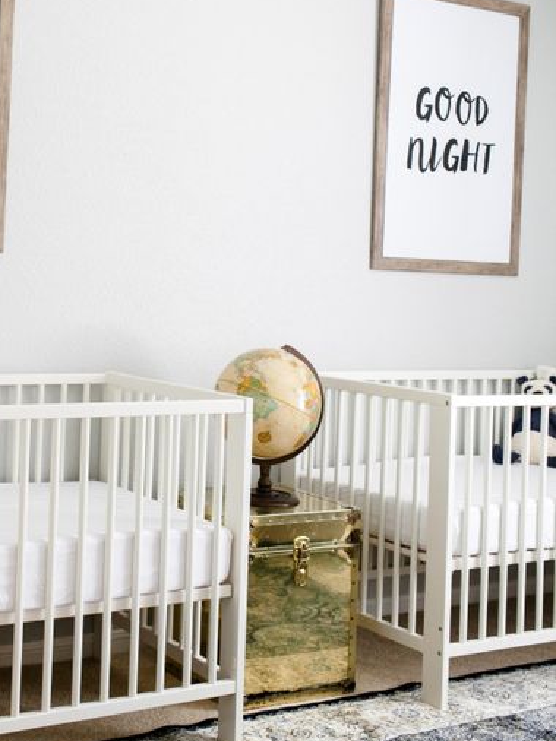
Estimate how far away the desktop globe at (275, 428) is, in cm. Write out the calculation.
Endpoints: (248, 351), (295, 506)
Actual span ≈ 38.8 cm
Span in the image = √((295 − 248)² + (506 − 351)²) = 162 px
Focal length ≈ 1170 px
Distance from the camera = focal length × actual span ÷ span in the image = 1170 × 38.8 ÷ 162 = 280.2 cm
